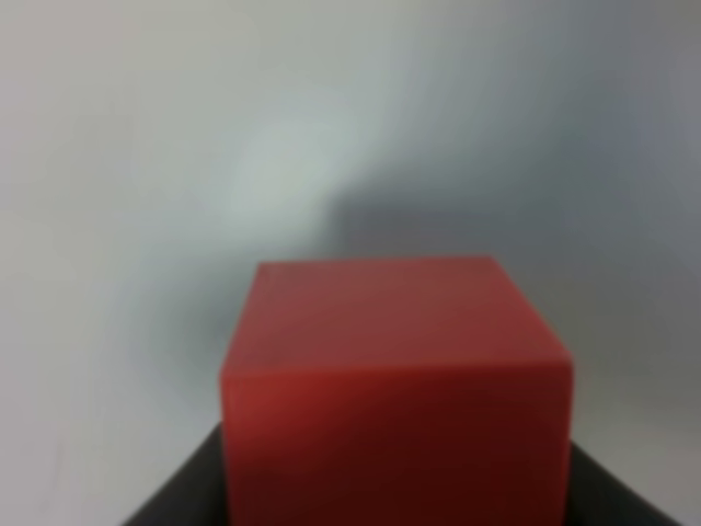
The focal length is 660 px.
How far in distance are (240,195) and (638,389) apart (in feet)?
0.372

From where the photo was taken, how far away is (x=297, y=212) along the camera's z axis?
0.169 meters

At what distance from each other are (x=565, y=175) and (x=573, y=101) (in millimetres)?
17

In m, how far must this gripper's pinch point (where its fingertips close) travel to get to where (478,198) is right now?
0.071

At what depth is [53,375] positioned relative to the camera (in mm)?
184

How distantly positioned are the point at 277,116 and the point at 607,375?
106mm

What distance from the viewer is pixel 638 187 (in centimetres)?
16.0

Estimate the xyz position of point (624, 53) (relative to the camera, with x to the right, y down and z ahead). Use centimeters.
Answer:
(6.4, -4.9, 15.4)

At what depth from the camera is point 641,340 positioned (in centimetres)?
16.8

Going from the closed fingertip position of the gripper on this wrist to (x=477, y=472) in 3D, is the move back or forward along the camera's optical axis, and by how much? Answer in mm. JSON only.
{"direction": "back", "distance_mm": 23}

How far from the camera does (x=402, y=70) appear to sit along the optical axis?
160 millimetres

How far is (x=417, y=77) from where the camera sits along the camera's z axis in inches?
6.28

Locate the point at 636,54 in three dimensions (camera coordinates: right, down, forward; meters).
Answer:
(0.066, -0.049, 0.154)

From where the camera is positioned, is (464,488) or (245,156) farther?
(245,156)

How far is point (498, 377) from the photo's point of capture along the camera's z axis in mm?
94

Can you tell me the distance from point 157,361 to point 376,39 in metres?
0.102

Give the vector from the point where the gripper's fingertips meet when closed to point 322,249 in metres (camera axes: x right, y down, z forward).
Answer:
(-0.011, -0.035, 0.052)

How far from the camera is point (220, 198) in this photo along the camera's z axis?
0.171 metres

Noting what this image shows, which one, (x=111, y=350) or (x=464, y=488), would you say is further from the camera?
(x=111, y=350)

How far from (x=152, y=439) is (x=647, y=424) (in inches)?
5.22

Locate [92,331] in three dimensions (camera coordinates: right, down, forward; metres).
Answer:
(-0.070, 0.018, 0.182)

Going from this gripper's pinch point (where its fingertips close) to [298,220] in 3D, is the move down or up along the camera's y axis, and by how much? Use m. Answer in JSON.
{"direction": "up", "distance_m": 0.043}

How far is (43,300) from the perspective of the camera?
18.1cm

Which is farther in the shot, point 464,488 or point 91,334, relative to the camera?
point 91,334

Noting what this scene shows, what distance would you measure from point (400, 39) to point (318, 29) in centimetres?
2.0
